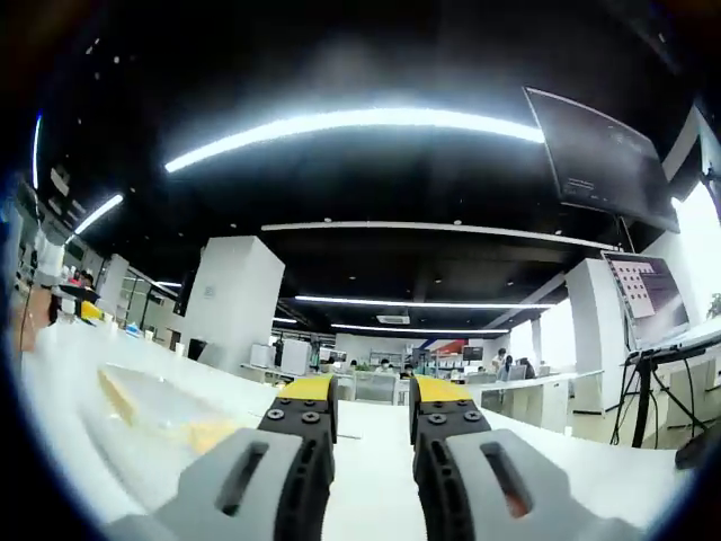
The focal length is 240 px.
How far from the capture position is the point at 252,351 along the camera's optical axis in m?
2.583

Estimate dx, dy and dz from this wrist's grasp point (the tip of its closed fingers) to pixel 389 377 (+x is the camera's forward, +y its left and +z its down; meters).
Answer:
(1.949, -0.133, 0.898)

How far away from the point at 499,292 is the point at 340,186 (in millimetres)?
3834

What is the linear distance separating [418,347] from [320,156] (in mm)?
4098

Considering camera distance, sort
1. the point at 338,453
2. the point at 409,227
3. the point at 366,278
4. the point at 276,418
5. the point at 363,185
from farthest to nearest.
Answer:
the point at 366,278, the point at 409,227, the point at 363,185, the point at 338,453, the point at 276,418

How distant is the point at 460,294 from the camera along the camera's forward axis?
468.0 cm

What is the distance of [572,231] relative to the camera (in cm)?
256.8

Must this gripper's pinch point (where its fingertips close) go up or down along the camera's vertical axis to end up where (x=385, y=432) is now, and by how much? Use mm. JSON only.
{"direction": "down", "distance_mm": 337}

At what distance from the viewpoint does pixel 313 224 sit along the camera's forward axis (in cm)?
289.4

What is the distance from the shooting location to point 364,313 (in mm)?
5031

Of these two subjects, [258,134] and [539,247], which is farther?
[539,247]

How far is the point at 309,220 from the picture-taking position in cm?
305.3

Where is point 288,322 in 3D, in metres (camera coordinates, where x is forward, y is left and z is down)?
(5.217, 1.976, 1.118)

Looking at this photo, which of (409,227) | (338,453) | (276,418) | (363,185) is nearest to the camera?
(276,418)

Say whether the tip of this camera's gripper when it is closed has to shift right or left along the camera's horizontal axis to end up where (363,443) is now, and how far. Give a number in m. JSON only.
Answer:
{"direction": "left", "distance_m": 0.033}

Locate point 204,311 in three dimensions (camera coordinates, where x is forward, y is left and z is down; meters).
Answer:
(2.774, 2.450, 0.531)

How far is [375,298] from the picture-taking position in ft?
16.828

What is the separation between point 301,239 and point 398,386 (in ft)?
8.246

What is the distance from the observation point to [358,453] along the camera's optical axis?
334 millimetres

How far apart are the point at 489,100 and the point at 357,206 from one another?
1911 millimetres

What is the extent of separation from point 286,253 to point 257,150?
2.077 meters

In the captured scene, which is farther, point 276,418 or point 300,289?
point 300,289

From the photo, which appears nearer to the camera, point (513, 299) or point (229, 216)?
point (229, 216)

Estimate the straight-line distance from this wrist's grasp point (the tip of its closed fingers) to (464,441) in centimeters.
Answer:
7.3

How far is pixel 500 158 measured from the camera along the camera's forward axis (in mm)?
1915

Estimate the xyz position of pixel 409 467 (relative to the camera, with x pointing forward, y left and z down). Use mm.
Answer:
(279, -56, 301)

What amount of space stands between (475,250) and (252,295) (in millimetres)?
3365
